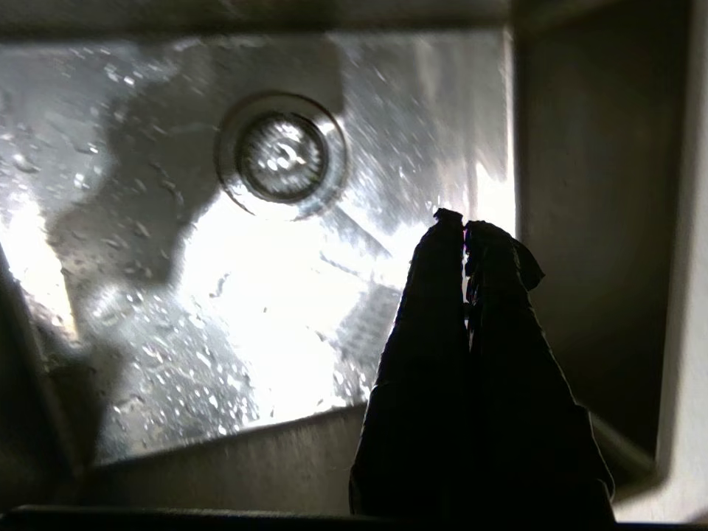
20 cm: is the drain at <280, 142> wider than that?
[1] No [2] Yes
1
